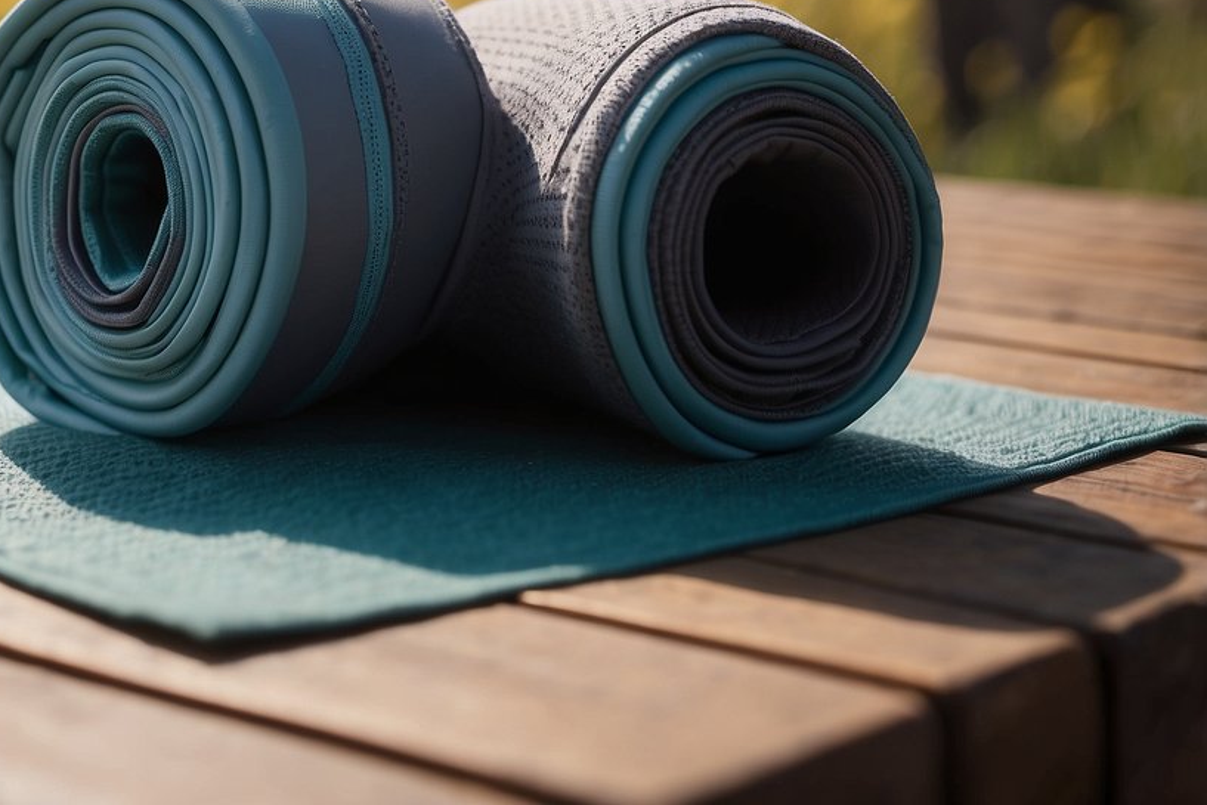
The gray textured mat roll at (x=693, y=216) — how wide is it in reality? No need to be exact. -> roughly 14 centimetres
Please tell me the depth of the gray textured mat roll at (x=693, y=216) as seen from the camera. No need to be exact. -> 74 centimetres, roughly.
